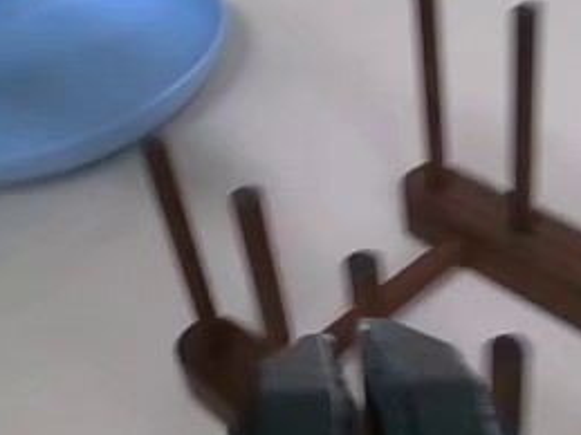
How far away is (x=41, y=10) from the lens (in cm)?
49.3

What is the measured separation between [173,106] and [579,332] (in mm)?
199

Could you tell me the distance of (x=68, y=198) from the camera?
37.9 centimetres

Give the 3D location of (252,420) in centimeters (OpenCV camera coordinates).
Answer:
(-0.3, 1.7, 7.5)

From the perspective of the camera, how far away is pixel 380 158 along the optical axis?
363mm

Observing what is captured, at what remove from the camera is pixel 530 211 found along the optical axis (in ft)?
0.955

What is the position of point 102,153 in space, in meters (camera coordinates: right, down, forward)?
(-0.079, -0.026, 0.374)

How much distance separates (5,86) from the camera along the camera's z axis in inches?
17.77

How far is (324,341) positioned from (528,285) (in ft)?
0.690

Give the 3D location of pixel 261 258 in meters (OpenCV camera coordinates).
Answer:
(-0.009, 0.012, 0.259)

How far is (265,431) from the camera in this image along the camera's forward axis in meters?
0.073

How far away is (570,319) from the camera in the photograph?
27.9cm

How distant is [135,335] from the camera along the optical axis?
30.7 cm

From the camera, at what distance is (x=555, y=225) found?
29.6 centimetres
